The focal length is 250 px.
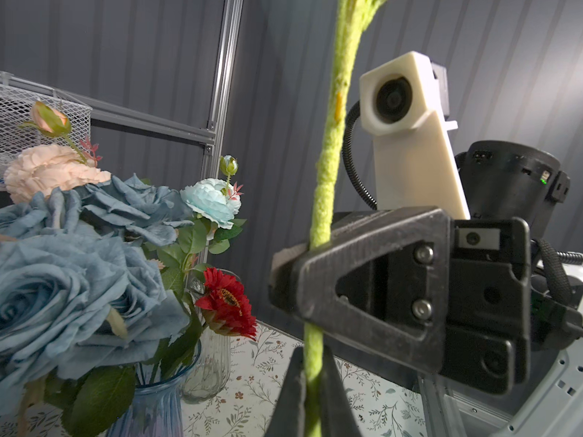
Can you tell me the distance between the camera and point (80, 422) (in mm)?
184

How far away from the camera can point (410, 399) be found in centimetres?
56.3

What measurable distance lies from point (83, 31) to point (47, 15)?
46mm

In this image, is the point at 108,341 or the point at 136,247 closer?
the point at 108,341

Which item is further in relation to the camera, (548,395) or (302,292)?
(548,395)

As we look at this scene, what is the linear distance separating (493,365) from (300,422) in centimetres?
8.3

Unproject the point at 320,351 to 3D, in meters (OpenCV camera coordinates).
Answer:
(0.010, 0.039, 0.077)

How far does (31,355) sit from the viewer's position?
127 mm

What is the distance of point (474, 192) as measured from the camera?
0.166 m

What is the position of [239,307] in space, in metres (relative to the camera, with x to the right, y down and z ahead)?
(-0.060, 0.099, 0.298)

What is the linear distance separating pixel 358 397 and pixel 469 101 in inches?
26.33

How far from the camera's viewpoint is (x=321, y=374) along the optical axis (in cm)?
7.7

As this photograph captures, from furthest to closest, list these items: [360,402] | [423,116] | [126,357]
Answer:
[360,402] > [126,357] > [423,116]

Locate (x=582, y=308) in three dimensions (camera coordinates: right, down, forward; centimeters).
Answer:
(27.1, 7.8, 20.8)

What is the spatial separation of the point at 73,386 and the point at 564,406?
0.534 m

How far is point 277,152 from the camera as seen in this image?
70.2 centimetres

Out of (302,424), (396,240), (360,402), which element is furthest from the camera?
(360,402)

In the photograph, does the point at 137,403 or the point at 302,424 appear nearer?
the point at 302,424

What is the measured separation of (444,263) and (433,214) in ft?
0.076

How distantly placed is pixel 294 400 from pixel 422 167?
0.384 ft

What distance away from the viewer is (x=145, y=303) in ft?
0.601

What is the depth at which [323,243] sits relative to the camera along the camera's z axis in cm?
7.9

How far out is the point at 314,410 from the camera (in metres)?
0.073
